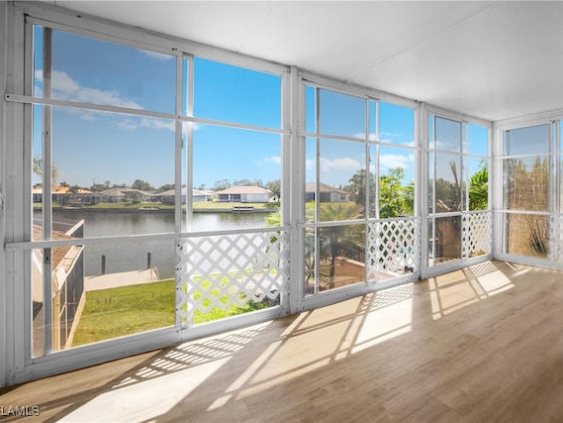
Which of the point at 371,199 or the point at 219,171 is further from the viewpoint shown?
the point at 371,199

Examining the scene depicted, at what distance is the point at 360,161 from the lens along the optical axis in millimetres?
3436

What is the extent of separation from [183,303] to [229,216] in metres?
0.82

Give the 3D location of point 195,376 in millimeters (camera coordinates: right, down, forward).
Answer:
(-566, 1089, 1899)

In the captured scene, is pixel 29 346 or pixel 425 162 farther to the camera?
pixel 425 162

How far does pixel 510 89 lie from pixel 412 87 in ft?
4.07

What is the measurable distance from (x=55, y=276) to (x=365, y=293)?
2988mm

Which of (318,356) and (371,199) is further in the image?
(371,199)

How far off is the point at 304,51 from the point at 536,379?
2982 mm

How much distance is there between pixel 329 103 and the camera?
3.21 m

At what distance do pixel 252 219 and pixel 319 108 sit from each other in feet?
4.71

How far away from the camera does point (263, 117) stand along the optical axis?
2786 mm

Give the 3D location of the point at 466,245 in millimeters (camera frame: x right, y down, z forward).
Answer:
(3073, 559, 4680)

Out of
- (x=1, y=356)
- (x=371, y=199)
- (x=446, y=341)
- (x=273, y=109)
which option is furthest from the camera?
(x=371, y=199)

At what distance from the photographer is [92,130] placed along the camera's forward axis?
211cm

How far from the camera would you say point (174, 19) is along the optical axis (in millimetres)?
2109

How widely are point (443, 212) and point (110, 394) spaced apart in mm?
4549

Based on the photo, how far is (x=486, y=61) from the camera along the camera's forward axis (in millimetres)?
2757

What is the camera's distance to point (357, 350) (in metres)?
2.19

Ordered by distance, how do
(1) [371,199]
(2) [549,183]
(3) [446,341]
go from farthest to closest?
(2) [549,183] > (1) [371,199] > (3) [446,341]

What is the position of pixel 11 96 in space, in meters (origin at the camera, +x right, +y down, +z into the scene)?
(-1.71, -0.73, 1.86)

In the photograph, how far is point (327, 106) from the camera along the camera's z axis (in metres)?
3.18

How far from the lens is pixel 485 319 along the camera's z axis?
8.80 ft
